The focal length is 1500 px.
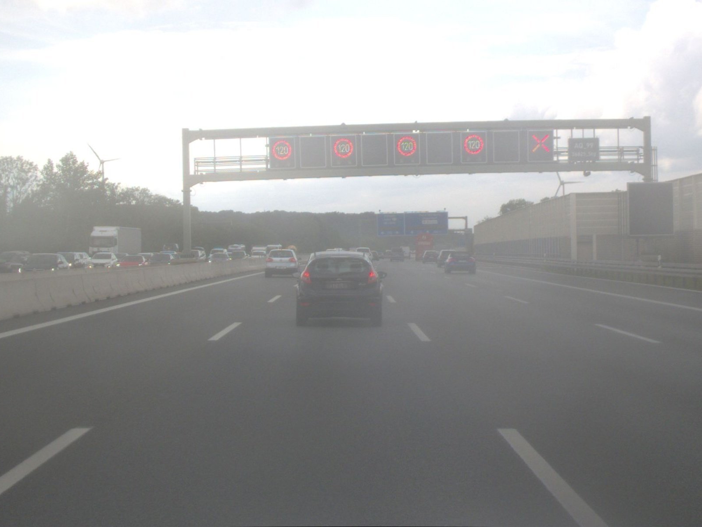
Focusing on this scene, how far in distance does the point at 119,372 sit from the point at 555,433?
745 cm

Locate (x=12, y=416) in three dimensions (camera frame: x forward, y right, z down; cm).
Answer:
(1352, -304, 136)

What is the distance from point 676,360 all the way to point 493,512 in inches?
490

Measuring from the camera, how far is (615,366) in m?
19.8

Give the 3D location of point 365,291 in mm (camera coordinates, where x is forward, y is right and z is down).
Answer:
(27088, 261, 497)

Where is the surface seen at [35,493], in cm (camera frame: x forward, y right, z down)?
(927, -195, 141)

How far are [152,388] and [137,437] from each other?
13.4 ft

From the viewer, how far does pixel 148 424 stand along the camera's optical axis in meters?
13.1

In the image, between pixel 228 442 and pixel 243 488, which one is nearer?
pixel 243 488

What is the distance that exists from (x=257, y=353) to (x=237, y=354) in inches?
12.1

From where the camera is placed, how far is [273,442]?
1179 cm

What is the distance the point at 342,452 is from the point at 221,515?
2.73 metres

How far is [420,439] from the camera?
39.3 ft

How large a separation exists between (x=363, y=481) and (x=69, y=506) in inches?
81.2

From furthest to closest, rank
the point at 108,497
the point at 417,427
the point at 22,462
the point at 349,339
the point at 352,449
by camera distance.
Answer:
the point at 349,339, the point at 417,427, the point at 352,449, the point at 22,462, the point at 108,497

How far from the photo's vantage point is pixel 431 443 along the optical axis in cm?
1183

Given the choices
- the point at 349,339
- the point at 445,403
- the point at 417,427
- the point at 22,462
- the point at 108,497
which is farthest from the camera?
the point at 349,339

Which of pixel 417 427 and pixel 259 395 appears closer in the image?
pixel 417 427

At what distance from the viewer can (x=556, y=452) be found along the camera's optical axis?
11417 mm

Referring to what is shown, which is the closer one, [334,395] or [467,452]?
[467,452]

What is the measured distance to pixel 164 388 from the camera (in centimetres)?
1639

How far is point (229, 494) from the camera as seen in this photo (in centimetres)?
921

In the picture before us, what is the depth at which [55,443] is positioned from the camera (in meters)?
11.6
